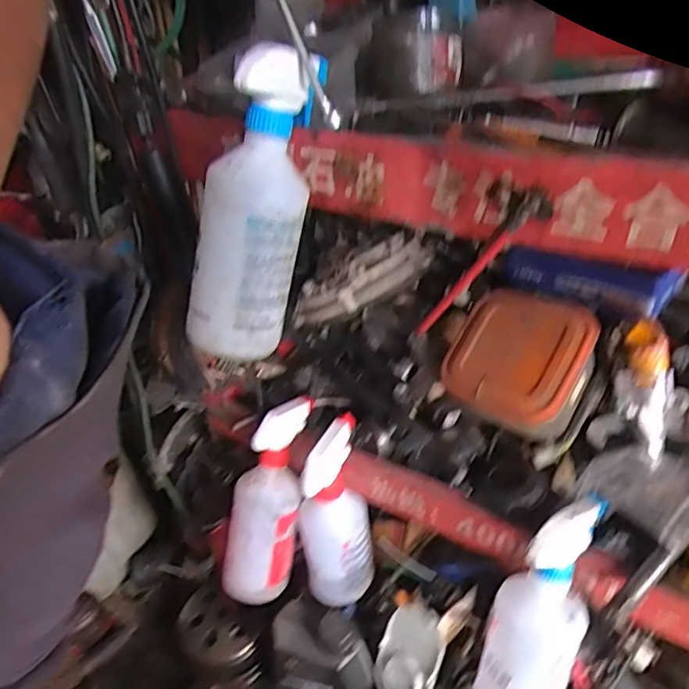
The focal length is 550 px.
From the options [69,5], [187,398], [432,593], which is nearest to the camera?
[69,5]

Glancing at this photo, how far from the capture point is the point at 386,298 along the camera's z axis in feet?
2.135

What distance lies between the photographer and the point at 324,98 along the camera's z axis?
37.4 centimetres

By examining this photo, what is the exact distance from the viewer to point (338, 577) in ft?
1.973

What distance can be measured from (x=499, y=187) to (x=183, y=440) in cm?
51.8

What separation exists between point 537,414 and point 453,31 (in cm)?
34.8

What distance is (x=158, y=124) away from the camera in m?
0.443

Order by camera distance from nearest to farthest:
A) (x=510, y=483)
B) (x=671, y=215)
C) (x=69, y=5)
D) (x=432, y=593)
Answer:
1. (x=671, y=215)
2. (x=69, y=5)
3. (x=510, y=483)
4. (x=432, y=593)

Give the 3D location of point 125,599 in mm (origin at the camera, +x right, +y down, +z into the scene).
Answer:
(-364, 424, 920)

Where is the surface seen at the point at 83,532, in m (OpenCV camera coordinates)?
(-0.075, 0.054, 0.159)

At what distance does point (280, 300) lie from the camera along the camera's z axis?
15.98 inches

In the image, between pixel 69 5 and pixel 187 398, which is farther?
pixel 187 398

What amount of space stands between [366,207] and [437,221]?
0.180 ft

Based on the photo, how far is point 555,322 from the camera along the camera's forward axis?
0.487m

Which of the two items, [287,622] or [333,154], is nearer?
[333,154]

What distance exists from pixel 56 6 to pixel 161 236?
0.188m

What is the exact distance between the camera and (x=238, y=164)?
362 millimetres

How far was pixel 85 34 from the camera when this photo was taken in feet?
1.452

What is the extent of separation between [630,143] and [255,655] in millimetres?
771

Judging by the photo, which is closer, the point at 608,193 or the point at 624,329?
the point at 608,193

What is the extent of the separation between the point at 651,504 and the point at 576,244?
10.42 inches

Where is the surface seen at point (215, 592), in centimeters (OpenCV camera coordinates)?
(-19.3, 37.1, 82.8)

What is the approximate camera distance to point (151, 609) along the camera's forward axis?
35.14 inches
